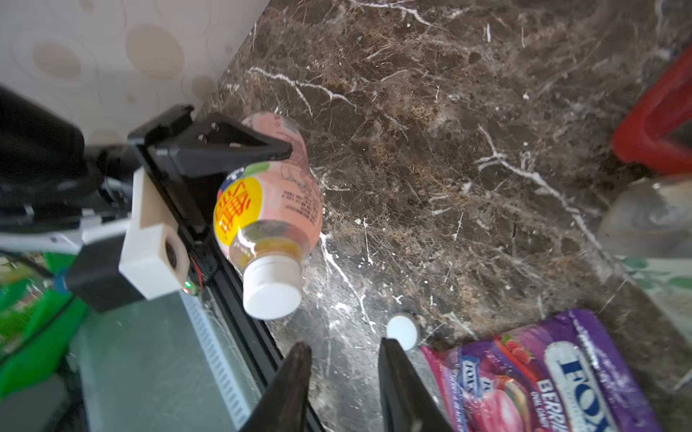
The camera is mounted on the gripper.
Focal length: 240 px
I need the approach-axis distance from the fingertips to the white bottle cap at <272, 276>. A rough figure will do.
3 centimetres
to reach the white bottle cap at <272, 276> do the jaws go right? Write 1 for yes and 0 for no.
0
